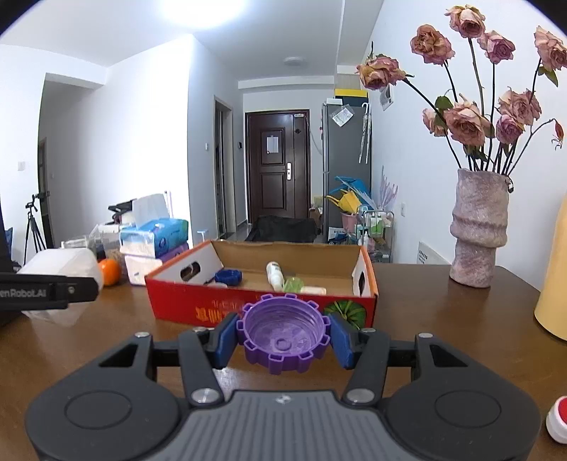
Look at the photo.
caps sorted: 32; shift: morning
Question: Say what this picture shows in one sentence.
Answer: A black gripper holds a round purple piece above a brown table, with an open red box and a vase of flowers beyond it.

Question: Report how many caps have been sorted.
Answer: 32 caps

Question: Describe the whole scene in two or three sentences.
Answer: A black two-fingered gripper holds a purple toothed cap over a brown tabletop. Behind it is an open red box with several small items inside, with a tall vase of pink flowers to the right and boxes and other clutter to the left. The room has white walls and a dark door at the back.

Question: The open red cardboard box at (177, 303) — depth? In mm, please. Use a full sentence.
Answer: The image puts the open red cardboard box at (177, 303) at a depth of 352 mm.

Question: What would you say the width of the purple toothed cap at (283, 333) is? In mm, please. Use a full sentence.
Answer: From the image, the width of the purple toothed cap at (283, 333) is estimated at 43 mm.

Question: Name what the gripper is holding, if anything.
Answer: A round purple toothed cap

